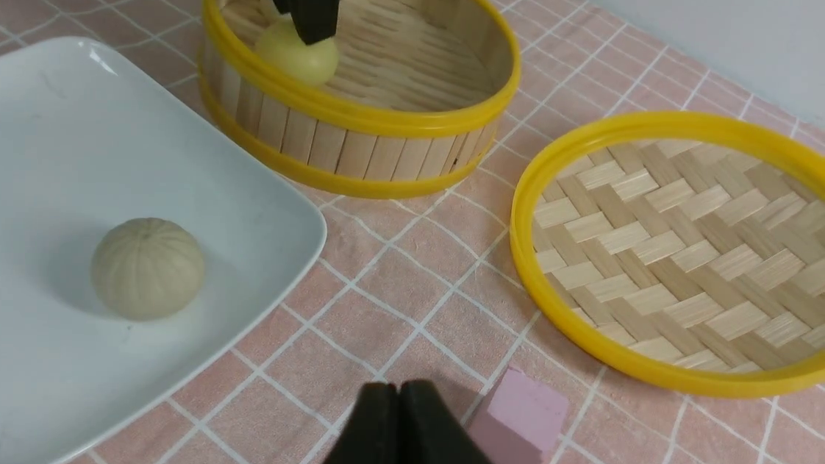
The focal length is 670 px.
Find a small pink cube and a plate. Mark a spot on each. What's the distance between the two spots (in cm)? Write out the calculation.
Small pink cube: pixel (516, 426), depth ≈ 31.0 cm
Plate: pixel (45, 146), depth ≈ 39.6 cm
Difference in the image plane ≈ 29.6 cm
Depth difference = 39.6 − 31.0 = 8.6 cm
Distance = √(difference in the image plane² + depth difference²) = √(29.6² + 8.6²) = 30.8 cm
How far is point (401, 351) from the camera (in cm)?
36.3
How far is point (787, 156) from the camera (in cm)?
46.1
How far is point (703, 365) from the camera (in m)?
0.384
